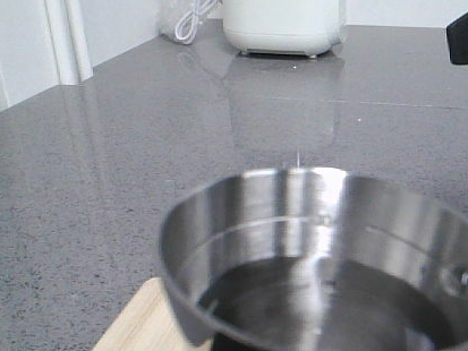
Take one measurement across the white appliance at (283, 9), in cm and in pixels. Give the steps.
True size ≈ 20.7 cm
Edge pixels: (223, 9), (345, 9)
Apparent size = 345 - 223 = 122 px
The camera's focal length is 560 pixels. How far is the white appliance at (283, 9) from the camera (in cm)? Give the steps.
Distance = focal length · true size / apparent size = 560 · 20.7 / 122 = 95.0 cm
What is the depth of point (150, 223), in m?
0.45
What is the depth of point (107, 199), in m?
0.49
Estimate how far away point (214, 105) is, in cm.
72.8
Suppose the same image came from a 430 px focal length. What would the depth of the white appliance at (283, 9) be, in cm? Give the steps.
Distance = focal length · true size / apparent size = 430 · 20.7 / 122 = 73.0 cm
